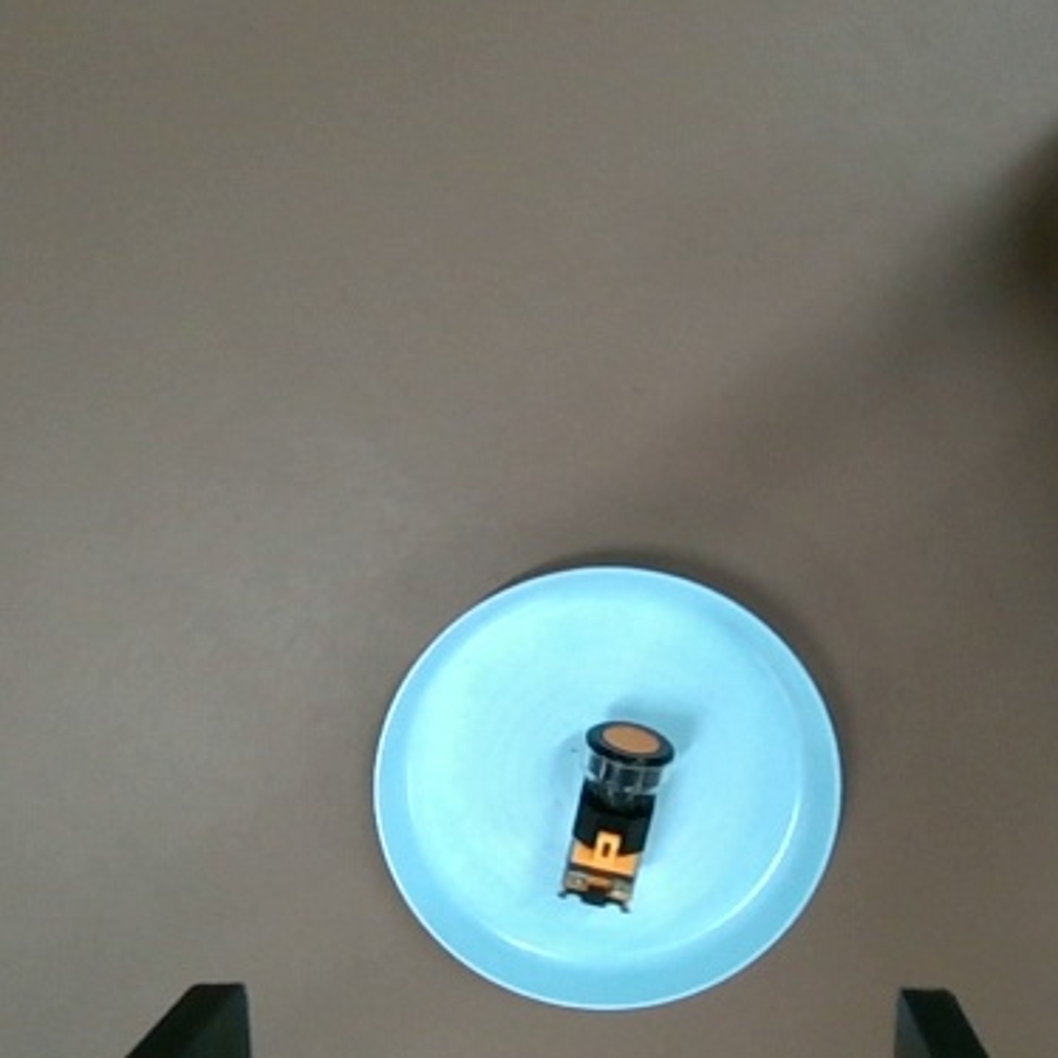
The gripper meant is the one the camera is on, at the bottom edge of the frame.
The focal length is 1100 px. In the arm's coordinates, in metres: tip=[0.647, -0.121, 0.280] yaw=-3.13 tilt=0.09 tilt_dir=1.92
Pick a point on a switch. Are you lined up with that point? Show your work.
Switch: at (620, 810)
Where the gripper would land: (596, 671)
Gap right in the image ≈ 0.008 m
Gap up in the image ≈ -0.049 m
Image right, in the arm's axes = (cos(yaw), sin(yaw)) = (cos(-3.13), sin(-3.13)) = (-1.000, -0.012)
Image up, in the arm's axes = (-sin(yaw), cos(yaw)) = (0.012, -1.000)
Move = gap right × image right + gap up × image up = 0.008 × (-1.000, -0.012) + (-0.049) × (0.012, -1.000) = (-0.009, 0.049) m
Goal = tip + move = (0.647, -0.121) + (-0.009, 0.049) = (0.638, -0.072) m
Length of the move = √((-0.009)² + 0.049²) = 0.050 m
Lined up (within 0.02 m)? 0.050 ≥ 0.02, so no
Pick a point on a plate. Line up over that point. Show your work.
Plate: at (465, 850)
Where the gripper would land: (596, 671)
Gap right in the image ≈ -0.056 m
Gap up in the image ≈ -0.074 m
Image right, in the arm's axes = (cos(yaw), sin(yaw)) = (cos(-3.13), sin(-3.13)) = (-1.000, -0.012)
Image up, in the arm's axes = (-sin(yaw), cos(yaw)) = (0.012, -1.000)
Move = gap right × image right + gap up × image up = -0.056 × (-1.000, -0.012) + (-0.074) × (0.012, -1.000) = (0.055, 0.075) m
Goal = tip + move = (0.647, -0.121) + (0.055, 0.075) = (0.702, -0.046) m
Length of the move = √(0.055² + 0.075²) = 0.093 m
Lined up before the move (within 0.02 m)? 0.093 ≥ 0.02, so no
